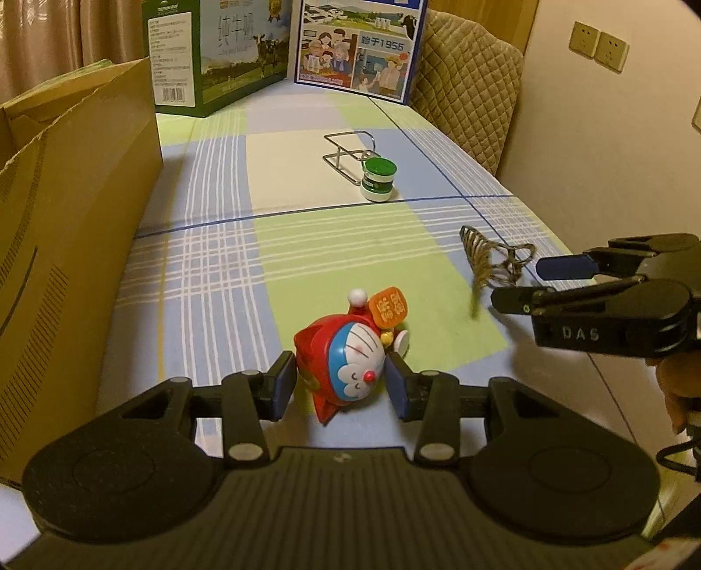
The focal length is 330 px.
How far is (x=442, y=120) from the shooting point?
68.5cm

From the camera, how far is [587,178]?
619 mm

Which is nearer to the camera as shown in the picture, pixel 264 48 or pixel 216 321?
pixel 216 321

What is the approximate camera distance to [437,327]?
0.697 feet

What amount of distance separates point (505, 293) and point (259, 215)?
0.204 metres

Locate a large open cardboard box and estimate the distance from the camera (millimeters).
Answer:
[66, 228], 125 millimeters

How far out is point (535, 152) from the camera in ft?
2.475

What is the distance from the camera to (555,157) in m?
0.694

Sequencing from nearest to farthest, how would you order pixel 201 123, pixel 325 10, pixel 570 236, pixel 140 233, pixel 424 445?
pixel 424 445 → pixel 140 233 → pixel 201 123 → pixel 325 10 → pixel 570 236

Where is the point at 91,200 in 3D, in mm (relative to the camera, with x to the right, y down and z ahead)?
(-155, -48, 154)

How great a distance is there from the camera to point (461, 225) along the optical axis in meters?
0.297

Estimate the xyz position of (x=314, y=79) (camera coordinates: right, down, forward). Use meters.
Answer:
(-0.053, -0.381, 0.542)

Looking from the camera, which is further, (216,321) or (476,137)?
(476,137)

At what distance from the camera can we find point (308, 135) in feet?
1.276

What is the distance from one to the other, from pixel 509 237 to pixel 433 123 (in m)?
0.507

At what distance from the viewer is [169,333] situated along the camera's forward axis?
0.183 meters

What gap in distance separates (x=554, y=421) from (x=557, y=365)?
17.6 cm

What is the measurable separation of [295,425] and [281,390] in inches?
2.21
